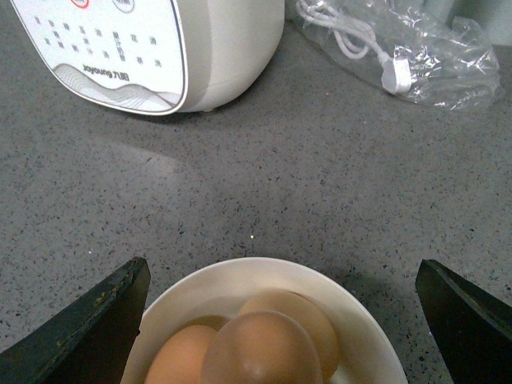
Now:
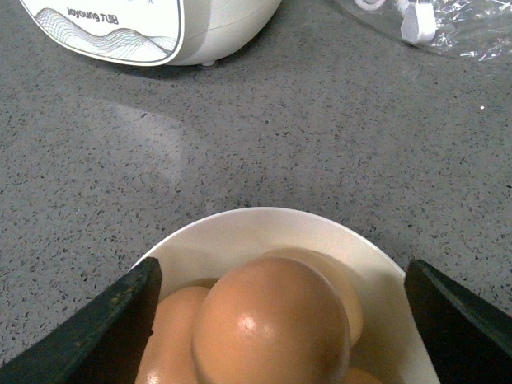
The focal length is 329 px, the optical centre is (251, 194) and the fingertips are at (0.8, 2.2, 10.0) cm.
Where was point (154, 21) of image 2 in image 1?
[161, 79]
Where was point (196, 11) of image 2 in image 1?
[199, 72]
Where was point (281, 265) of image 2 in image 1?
[269, 321]
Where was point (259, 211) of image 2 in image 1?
[250, 260]
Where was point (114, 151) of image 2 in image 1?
[122, 193]
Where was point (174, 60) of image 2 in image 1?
[177, 110]
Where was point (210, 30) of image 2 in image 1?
[211, 85]
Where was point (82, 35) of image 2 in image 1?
[95, 87]
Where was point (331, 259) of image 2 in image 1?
[313, 303]
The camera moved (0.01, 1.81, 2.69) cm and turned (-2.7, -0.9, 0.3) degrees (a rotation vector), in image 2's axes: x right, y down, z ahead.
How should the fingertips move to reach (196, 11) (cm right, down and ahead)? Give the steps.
Same point in image 1: (199, 72)
Lens distortion: small
Corrected for the turn = (199, 72) rotated by (2.7, 0.9, -0.3) degrees = (203, 55)
Parallax in y = 55 − 11 = 44 px
Pixels from centre = 55 − 194 = -139 px
Depth = (focal length × move down − pixels from centre × move ahead) ÷ parallax = (329 × 1.81 − (-139) × 2.69) ÷ 44 = (595.49 − (-373.91)) ÷ 44 = 969.4 ÷ 44 = 22.0 cm
Right of the camera ≈ -3.7 cm
Down from the camera ≈ -12.4 cm
From the fingertips = (right, down, depth) − fingertips = (-3.7, -12.4, 22.0) − (0.8, 2.2, 10.0) = (-4.5, -14.6, 12.0) cm
Between the fingers? no
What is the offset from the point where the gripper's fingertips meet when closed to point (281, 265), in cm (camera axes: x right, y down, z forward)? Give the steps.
Same point in image 1: (269, 321)
Lens distortion: small
Corrected for the turn = (269, 321) rotated by (2.7, 0.9, -0.3) degrees = (274, 303)
Parallax in y = 303 − 265 = 38 px
Pixels from centre = 303 − 194 = 109 px
Depth = (focal length × move down − pixels from centre × move ahead) ÷ parallax = (329 × 1.81 − 109 × 2.69) ÷ 38 = (595.49 − 293.21) ÷ 38 = 302.28 ÷ 38 = 8.0 cm
Right of the camera = (x − centre x) × depth ÷ focal length = (281 − 251) × 8.0 ÷ 329 = 0.7 cm
Down from the camera = (y − centre y) × depth ÷ focal length = (265 − 194) × 8.0 ÷ 329 = 1.7 cm
From the fingertips = (right, down, depth) − fingertips = (0.7, 1.7, 8.0) − (0.8, 2.2, 10.0) = (-0.1, -0.5, -2.0) cm
Between the fingers? maybe
